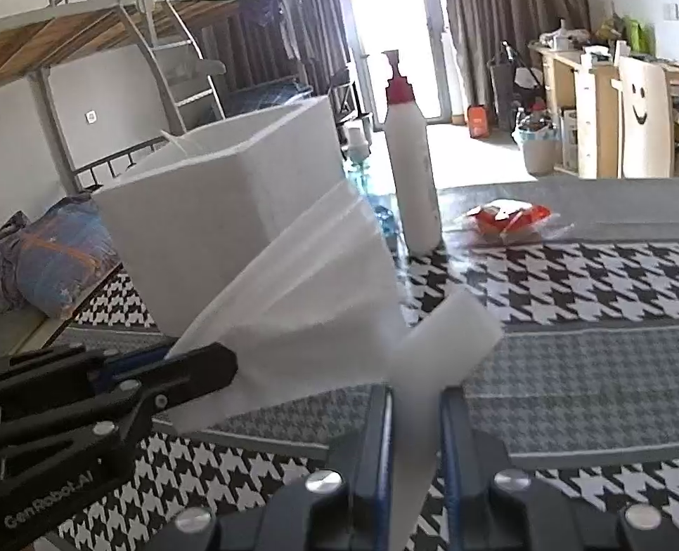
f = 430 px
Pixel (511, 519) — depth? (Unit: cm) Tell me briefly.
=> 6.2 centimetres.
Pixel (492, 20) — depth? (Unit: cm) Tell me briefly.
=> 284.6 centimetres.
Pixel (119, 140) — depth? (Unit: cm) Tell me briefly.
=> 262.7 centimetres.
